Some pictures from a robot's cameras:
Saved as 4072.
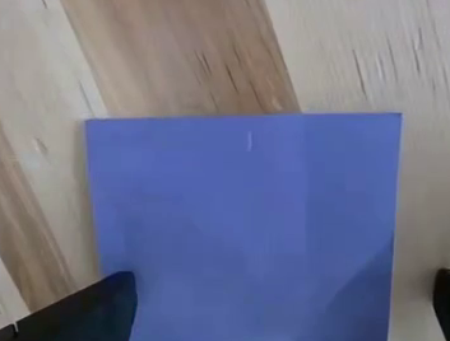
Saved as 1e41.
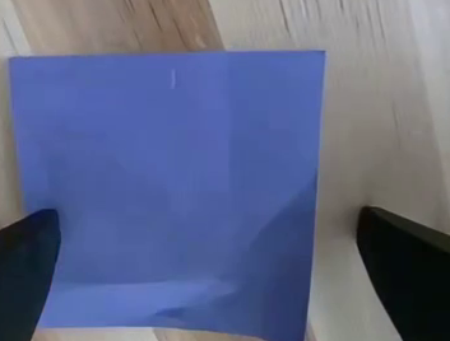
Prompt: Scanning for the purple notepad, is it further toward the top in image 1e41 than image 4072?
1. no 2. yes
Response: 2.

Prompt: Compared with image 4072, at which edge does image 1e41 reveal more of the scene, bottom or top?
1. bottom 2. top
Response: 1.

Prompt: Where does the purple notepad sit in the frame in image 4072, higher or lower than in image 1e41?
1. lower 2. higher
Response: 1.

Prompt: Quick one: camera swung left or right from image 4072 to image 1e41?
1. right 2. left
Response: 1.

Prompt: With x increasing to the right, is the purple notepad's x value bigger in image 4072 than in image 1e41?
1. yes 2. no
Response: 1.

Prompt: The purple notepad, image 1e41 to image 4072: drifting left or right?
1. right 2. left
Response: 1.

